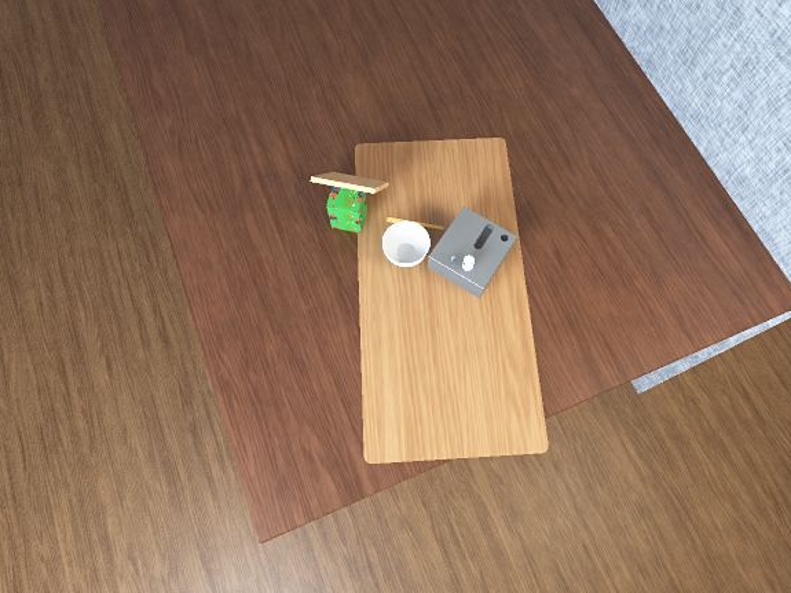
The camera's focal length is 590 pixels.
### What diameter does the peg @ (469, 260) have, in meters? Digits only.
0.020

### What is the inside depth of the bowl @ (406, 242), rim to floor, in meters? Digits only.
0.043

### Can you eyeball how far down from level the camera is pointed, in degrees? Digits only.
70

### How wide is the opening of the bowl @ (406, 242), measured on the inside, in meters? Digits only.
0.088

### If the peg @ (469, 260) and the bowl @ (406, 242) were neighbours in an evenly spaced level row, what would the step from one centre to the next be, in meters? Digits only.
0.126

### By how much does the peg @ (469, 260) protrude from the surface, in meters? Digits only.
0.026

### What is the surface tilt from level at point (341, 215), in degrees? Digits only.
89

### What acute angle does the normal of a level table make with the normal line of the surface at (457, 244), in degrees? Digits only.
0

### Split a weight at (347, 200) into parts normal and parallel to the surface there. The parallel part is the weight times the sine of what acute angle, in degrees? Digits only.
0

